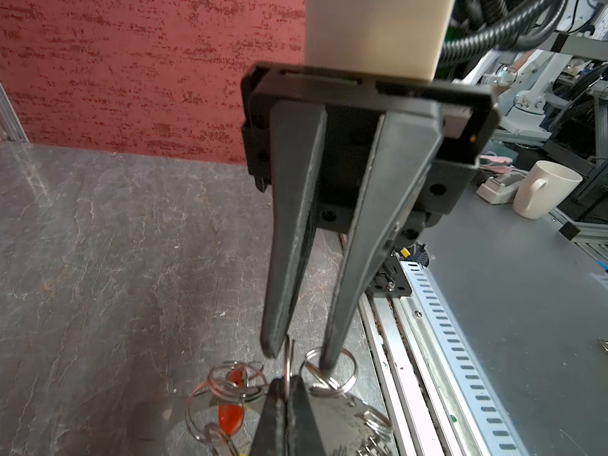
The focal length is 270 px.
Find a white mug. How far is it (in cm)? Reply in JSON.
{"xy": [551, 180], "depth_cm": 54.8}
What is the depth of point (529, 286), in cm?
45.3
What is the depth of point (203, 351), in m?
0.309
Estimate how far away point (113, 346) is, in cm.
29.9
